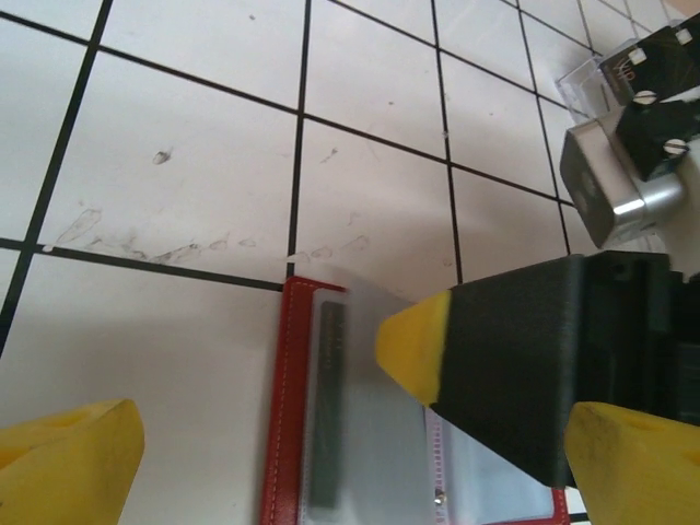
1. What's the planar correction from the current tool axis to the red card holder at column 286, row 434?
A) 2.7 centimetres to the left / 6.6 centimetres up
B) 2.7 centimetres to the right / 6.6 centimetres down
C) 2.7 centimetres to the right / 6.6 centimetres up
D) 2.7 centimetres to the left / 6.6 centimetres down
D) 2.7 centimetres to the left / 6.6 centimetres down
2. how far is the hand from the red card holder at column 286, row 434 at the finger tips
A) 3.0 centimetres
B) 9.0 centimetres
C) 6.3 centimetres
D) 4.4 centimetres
B) 9.0 centimetres
